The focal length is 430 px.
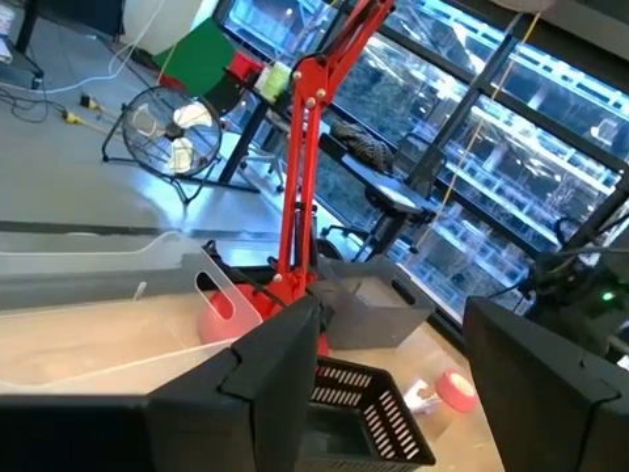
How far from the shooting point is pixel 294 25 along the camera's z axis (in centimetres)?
377.3

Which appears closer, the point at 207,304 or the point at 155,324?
the point at 155,324

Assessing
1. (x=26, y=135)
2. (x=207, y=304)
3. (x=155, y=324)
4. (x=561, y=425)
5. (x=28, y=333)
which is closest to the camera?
(x=561, y=425)

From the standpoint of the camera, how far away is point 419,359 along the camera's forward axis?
2.142ft

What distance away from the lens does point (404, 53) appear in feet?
11.969

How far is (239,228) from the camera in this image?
2842mm

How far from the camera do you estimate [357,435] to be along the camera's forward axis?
0.429 m

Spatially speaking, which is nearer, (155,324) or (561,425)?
(561,425)

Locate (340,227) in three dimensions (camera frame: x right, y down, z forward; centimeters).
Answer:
(23.5, -7.4, 374.8)

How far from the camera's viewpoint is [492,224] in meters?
3.437

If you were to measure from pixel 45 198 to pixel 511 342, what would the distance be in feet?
7.475

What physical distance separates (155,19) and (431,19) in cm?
252.4

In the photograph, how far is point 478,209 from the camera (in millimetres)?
3483

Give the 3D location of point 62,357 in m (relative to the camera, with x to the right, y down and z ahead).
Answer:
(-0.190, 0.092, 0.336)

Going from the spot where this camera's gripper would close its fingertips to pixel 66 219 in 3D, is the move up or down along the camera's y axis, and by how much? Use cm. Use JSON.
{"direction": "up", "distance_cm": 9.1}

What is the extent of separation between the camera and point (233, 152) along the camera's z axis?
3.276m

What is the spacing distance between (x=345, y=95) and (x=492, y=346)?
13.341ft

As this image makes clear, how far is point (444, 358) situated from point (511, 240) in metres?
3.017

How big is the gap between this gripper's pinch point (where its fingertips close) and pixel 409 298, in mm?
746

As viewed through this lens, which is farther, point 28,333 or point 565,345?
point 28,333

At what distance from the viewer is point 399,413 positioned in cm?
42.3

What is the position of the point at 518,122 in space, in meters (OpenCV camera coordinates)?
(1.691, -0.940, 3.377)

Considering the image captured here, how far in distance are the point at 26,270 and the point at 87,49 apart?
173.70 inches

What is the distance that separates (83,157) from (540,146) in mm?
3216

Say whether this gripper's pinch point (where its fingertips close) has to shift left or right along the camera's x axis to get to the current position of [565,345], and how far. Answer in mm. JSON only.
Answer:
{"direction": "right", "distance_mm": 26}

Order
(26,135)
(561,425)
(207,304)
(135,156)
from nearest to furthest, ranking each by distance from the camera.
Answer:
(561,425) < (207,304) < (26,135) < (135,156)

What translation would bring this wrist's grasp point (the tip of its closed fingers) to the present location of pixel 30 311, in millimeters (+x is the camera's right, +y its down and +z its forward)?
(-245, 40, 248)
